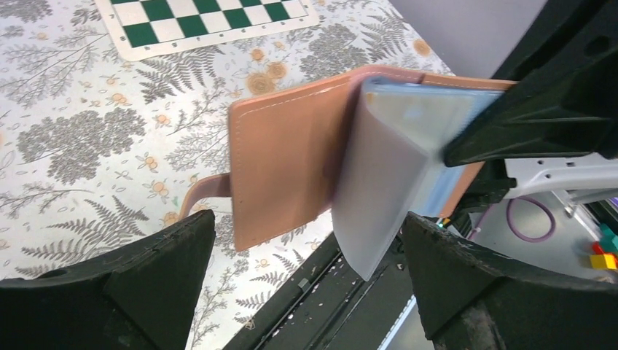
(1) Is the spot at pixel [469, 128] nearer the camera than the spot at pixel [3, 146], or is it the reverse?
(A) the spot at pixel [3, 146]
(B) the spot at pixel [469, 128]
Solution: B
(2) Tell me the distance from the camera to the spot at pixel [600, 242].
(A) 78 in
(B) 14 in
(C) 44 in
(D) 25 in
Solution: D
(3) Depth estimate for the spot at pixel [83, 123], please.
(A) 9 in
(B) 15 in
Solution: B
